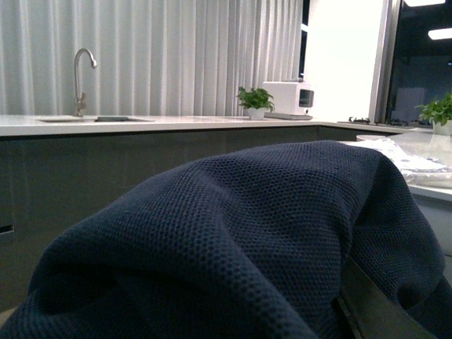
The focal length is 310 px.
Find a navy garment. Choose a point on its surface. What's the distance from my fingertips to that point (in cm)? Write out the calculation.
Where the fingertips would meet: pixel (276, 225), depth ≈ 10.0 cm
Navy garment: pixel (251, 238), depth ≈ 6.7 cm
Forward = object depth - fingertip depth = 6.7 - 10.0 = -3.3 cm
Right of the fingertips ≈ -0.8 cm
Down from the fingertips ≈ -0.5 cm
Straight-line distance = √(forward² + right² + down²) = √((-3.3)² + (-0.8)² + (-0.5)²) = 3.4 cm
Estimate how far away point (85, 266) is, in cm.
7.1
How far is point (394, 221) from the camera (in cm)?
9.6
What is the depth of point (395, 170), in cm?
10.3
